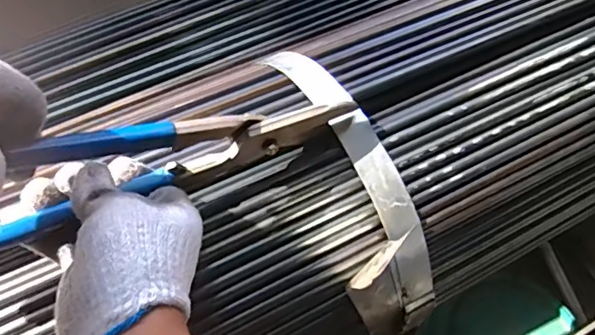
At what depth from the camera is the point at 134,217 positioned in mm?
303

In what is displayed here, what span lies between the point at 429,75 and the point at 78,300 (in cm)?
37.4

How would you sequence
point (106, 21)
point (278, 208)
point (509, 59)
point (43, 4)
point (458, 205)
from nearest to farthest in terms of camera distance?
point (278, 208) → point (458, 205) → point (509, 59) → point (106, 21) → point (43, 4)

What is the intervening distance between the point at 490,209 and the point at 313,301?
18.4cm

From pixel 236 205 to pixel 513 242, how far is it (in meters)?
0.28

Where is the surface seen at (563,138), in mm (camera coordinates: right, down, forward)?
(244, -28, 503)

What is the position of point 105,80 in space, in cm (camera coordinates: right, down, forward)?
(-25.2, -11.4, 66.2)

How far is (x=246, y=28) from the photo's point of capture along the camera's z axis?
73.3 centimetres

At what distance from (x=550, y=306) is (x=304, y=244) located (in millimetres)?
932

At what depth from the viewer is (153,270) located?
0.29 metres

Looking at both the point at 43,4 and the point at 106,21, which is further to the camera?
the point at 43,4

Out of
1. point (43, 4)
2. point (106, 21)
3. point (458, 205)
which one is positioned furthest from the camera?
point (43, 4)

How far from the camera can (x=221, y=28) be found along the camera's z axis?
2.375 ft

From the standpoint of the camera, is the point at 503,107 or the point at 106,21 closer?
the point at 503,107

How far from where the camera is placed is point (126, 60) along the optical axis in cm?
67.5

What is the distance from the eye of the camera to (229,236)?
0.41 meters

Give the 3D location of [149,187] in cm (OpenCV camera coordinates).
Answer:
(-10.9, 1.4, 37.8)

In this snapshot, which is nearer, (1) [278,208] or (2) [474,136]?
(1) [278,208]

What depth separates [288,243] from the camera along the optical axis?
417mm

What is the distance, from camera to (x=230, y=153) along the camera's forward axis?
39.5 cm

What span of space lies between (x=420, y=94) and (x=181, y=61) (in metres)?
0.35

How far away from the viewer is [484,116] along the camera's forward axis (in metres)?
0.48

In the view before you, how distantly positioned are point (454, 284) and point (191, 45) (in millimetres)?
451
